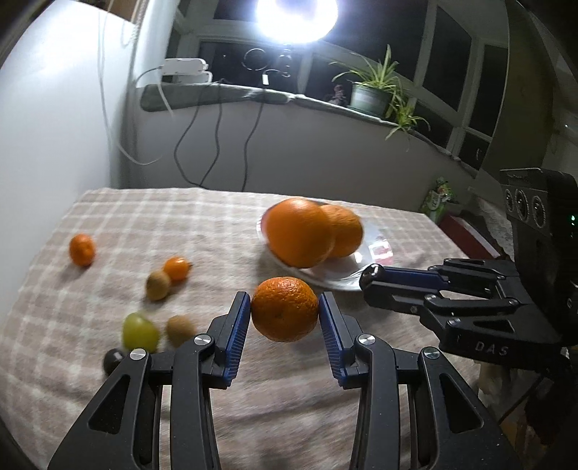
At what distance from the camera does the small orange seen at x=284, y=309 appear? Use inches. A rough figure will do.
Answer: 4 inches
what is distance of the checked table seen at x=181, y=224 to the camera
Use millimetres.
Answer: 282 millimetres
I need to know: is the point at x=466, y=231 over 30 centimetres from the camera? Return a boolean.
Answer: true
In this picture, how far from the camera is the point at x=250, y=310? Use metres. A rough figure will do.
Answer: 0.12 metres
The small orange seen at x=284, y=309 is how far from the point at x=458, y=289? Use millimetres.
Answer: 140 millimetres
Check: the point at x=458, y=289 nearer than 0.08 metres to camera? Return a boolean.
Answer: false
